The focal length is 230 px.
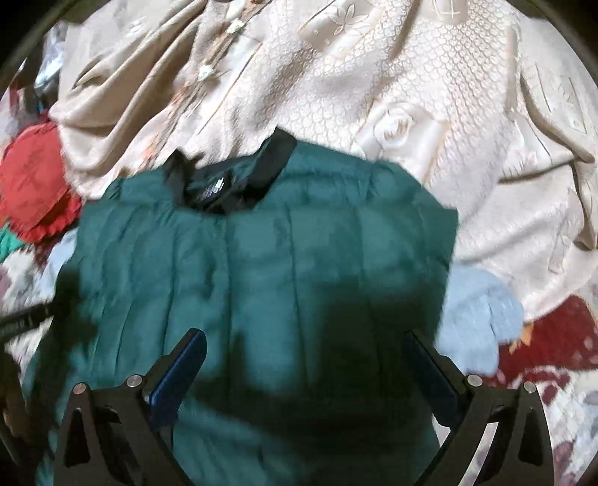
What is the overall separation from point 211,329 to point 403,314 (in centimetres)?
13.2

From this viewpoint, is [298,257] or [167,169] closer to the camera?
[298,257]

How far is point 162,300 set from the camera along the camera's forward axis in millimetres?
153

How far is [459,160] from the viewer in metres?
0.184

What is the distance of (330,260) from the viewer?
0.162m

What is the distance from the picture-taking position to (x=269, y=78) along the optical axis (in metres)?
0.217

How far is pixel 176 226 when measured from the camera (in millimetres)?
191

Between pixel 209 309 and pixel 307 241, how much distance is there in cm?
8.5

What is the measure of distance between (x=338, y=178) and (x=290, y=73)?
16.5 centimetres

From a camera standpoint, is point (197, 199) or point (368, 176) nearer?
point (368, 176)

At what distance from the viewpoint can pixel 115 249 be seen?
18.2cm

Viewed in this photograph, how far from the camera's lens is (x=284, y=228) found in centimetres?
17.5

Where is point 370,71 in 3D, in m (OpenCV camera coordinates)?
(0.084, -0.229, 0.195)

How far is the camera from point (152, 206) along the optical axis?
0.767 feet

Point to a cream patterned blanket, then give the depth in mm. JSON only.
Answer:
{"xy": [411, 112], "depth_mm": 206}

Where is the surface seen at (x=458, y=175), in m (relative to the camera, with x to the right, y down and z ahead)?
(0.168, -0.094, 0.191)

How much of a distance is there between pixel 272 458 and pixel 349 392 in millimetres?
69

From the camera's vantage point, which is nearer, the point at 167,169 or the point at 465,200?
the point at 465,200
